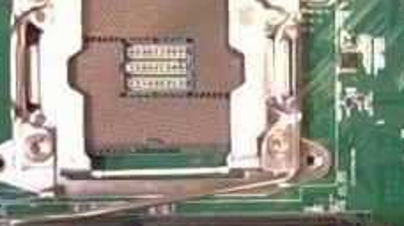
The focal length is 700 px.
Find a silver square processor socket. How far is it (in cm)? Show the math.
Position in the image: (151, 65)
Endpoints: (11, 67), (300, 67)
Size in pixels = 300 - 11 = 289 px
True size ≈ 8.4 cm
Depth = focal length * true size / size in pixels = 700 * 8.4 / 289 = 20.3 cm
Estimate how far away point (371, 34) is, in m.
0.208
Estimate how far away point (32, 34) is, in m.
0.205
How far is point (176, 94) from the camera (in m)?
0.206
